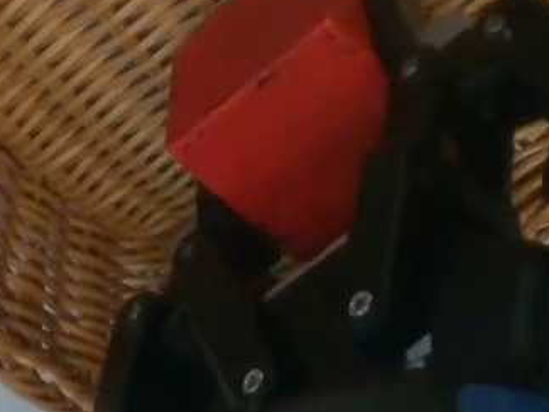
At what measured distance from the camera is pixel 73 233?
322 mm

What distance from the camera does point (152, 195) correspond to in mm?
324

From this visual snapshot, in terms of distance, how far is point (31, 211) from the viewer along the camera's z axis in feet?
1.012

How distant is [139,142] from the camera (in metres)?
0.310

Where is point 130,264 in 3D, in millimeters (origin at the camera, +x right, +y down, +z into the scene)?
(-47, 19, 333)

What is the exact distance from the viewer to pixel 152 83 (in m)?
0.296

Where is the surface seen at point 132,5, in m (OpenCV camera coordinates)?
(-0.039, -0.054, 0.279)

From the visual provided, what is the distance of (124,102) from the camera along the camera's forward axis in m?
0.302

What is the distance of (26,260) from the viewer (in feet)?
0.991

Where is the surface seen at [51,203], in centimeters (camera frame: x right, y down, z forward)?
(-7.0, -0.1, 31.6)

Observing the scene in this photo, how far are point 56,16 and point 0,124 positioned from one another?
0.040 meters

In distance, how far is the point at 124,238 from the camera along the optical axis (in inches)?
13.10

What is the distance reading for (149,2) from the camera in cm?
28.0
